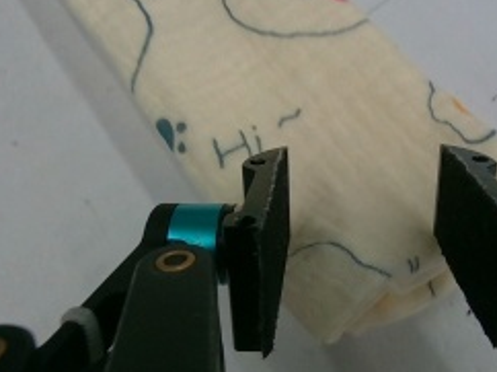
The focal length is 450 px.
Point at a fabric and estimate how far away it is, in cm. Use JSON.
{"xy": [259, 68], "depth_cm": 12.9}
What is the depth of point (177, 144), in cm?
12.1
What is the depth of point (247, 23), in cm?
13.6
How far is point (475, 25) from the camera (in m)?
0.152
